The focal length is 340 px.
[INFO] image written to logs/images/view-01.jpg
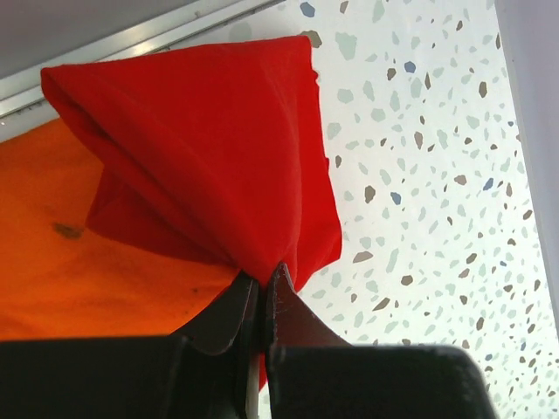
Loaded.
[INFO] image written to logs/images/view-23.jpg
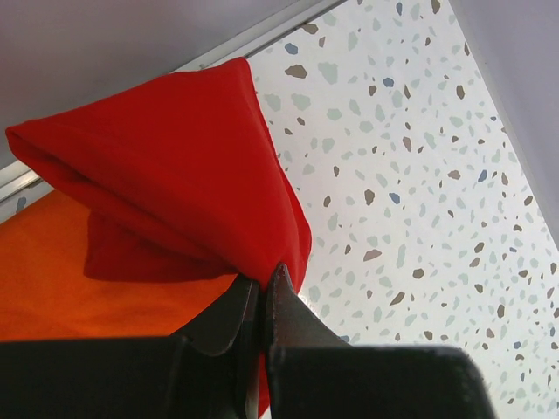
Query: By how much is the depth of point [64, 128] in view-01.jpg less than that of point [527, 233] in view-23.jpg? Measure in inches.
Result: 11.2
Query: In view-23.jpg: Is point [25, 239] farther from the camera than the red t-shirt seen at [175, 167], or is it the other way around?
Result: point [25, 239]
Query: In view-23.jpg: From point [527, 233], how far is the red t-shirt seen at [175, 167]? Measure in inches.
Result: 22.2
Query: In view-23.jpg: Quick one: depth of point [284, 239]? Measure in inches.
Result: 5.9
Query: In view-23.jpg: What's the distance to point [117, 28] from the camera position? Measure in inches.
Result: 12.7
